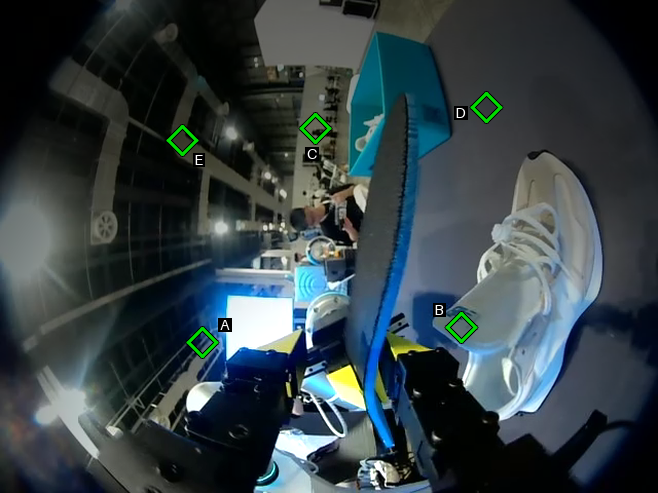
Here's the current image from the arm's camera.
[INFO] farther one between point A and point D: point A
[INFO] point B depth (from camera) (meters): 0.12
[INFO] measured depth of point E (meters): 4.08
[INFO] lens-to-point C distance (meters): 6.53
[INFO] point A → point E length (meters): 6.22
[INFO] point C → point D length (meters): 7.58
